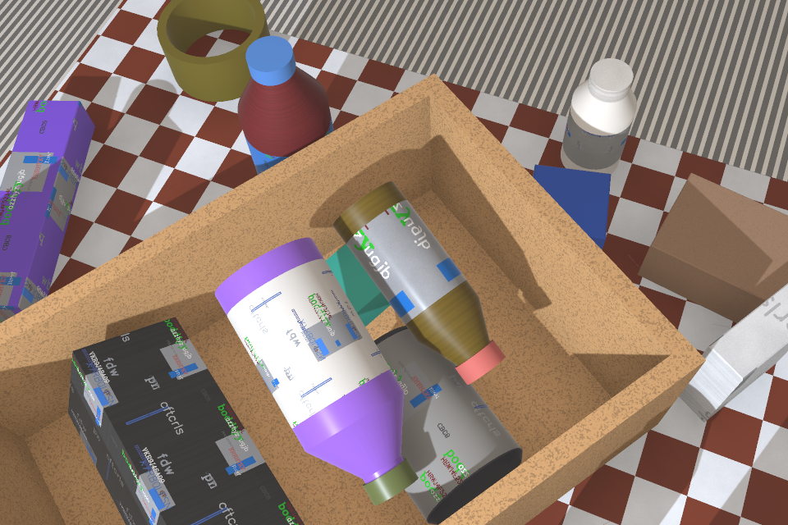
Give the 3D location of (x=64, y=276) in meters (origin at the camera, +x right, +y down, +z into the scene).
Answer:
(-0.257, 0.011, 0.656)

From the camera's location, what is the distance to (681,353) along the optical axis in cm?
47.4

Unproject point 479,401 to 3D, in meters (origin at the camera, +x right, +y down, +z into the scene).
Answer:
(0.054, 0.087, 0.528)

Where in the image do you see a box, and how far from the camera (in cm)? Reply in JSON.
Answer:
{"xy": [739, 357], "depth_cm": 50.8}

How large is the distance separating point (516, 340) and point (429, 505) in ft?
0.507

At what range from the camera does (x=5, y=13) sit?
168.1cm

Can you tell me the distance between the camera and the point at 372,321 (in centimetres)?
62.1

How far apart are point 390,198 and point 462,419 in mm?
142

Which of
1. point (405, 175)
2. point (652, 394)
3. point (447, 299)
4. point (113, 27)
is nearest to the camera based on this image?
point (652, 394)

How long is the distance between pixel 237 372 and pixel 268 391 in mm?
28

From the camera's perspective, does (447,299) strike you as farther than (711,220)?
No

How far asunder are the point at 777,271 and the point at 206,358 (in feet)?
1.336

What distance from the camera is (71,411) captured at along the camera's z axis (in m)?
0.560

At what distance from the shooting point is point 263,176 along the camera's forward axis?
21.46 inches

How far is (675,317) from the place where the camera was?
2.013 ft

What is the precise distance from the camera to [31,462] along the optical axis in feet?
1.881

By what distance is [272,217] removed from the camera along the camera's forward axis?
1.862ft

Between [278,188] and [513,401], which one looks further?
[513,401]
